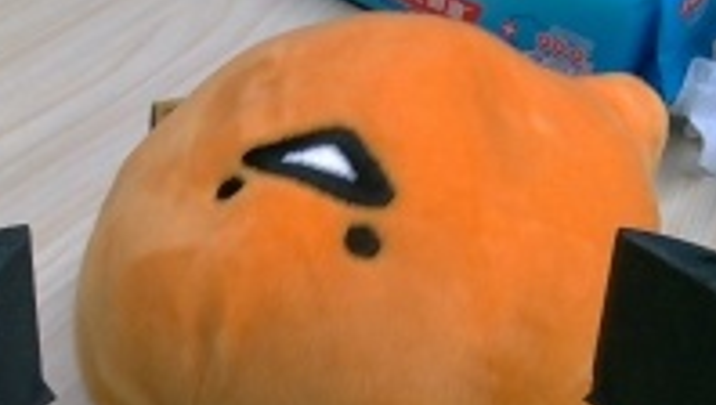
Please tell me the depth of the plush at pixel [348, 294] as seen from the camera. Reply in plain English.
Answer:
Measured from the camera, the plush at pixel [348, 294] is 128mm away.
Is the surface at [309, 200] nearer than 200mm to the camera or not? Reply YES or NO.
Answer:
YES
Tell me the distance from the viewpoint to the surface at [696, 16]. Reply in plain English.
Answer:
The surface at [696, 16] has a depth from the camera of 343mm.
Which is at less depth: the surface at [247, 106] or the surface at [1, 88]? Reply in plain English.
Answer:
When the surface at [247, 106] and the surface at [1, 88] are compared by distance to the camera, the closer is the surface at [247, 106].
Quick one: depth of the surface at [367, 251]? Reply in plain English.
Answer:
The surface at [367, 251] sits 131mm from the camera.
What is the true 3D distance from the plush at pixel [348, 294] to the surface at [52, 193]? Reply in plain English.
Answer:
The plush at pixel [348, 294] and the surface at [52, 193] sit about 171mm from each other.
